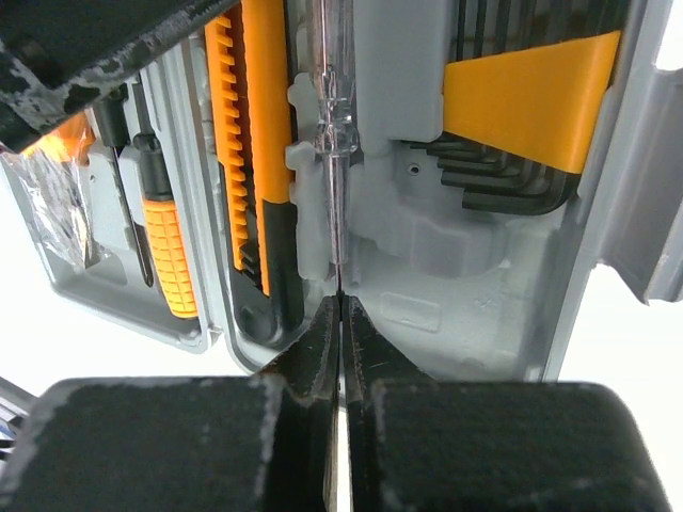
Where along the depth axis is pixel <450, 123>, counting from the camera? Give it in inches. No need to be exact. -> Roughly 4 in.
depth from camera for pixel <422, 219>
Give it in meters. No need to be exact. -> Roughly 0.12 m.
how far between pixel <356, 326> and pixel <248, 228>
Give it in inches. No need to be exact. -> That's roughly 3 in.
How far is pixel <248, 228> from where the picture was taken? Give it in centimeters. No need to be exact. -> About 16 cm.
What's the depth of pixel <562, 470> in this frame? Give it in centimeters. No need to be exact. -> 3 cm or so.
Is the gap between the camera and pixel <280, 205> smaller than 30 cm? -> yep
